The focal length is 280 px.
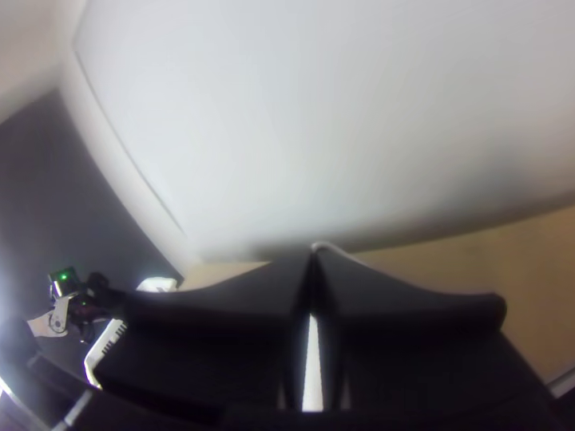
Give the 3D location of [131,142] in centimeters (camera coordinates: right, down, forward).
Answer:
(-74.4, -31.6, 110.8)

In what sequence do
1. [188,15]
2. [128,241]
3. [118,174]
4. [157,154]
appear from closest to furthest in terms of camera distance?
[188,15] → [157,154] → [118,174] → [128,241]

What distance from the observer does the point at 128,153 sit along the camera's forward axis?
1183 mm

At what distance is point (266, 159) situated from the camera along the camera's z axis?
2.586ft

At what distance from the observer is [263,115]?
0.69 metres

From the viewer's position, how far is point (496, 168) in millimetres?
494

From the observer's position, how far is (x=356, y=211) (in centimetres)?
76.7

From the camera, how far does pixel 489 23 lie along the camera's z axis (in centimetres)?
31.2

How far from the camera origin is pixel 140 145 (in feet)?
3.56

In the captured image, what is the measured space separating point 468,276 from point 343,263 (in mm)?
411

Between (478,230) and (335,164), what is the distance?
0.44 meters

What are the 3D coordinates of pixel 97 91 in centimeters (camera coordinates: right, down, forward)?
(-96.4, -56.3, 100.7)

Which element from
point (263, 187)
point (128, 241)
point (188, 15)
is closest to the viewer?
point (188, 15)

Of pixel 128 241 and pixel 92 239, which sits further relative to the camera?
pixel 128 241

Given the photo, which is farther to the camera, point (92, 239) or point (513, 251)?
point (92, 239)

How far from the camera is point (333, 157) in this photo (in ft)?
2.24

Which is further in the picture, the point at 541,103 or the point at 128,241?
the point at 128,241

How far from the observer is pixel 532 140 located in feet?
1.33

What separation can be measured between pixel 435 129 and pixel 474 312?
593 millimetres

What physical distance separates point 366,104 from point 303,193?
34.2 cm

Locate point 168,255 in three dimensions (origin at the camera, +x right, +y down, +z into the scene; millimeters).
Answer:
(-830, 291, 1784)

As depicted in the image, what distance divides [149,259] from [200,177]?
1.12 meters

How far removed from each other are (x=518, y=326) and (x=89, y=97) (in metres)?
1.79
